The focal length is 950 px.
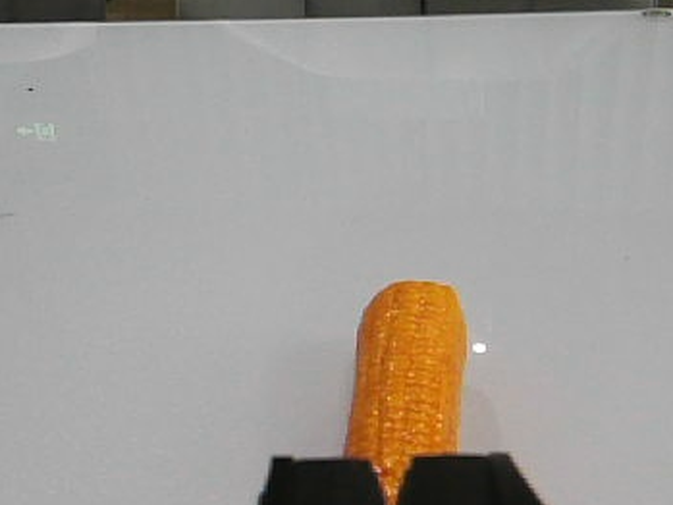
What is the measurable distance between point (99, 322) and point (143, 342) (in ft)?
0.099

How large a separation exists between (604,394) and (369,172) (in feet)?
0.799

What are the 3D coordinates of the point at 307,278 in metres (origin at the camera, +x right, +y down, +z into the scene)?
(-0.015, 0.013, 0.480)

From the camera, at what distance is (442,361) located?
344 mm

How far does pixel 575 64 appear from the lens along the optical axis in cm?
74.3

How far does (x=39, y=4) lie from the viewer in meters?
1.112

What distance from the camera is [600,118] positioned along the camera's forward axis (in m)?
0.642

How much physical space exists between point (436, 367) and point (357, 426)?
4.0 centimetres

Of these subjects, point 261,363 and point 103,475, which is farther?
point 261,363

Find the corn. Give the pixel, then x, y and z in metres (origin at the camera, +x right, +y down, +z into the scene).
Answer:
(409, 361), at (0.026, 0.039, 0.340)

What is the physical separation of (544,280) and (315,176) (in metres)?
0.177

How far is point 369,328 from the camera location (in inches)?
14.36

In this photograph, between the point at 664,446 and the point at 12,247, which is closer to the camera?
the point at 664,446

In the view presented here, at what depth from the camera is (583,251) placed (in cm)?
48.8

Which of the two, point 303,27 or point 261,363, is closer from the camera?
point 261,363

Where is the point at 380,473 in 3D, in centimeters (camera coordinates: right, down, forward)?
(1.4, 6.9, 29.4)

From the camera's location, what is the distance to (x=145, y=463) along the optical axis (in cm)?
36.6

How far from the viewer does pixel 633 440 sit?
0.361m
